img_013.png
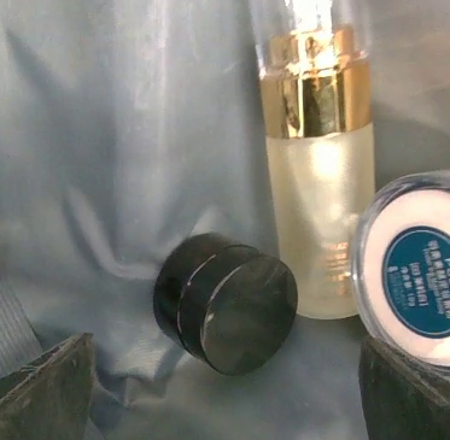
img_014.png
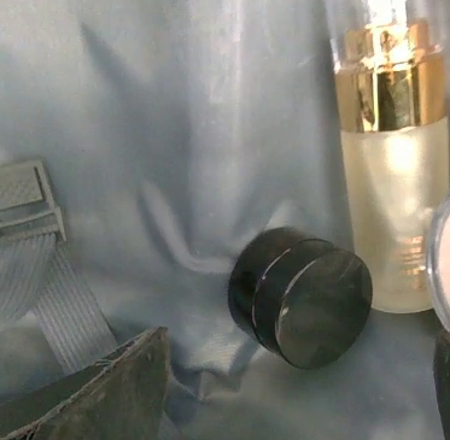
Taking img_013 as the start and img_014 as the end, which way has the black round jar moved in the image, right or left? Right.
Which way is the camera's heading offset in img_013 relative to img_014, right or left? Right.
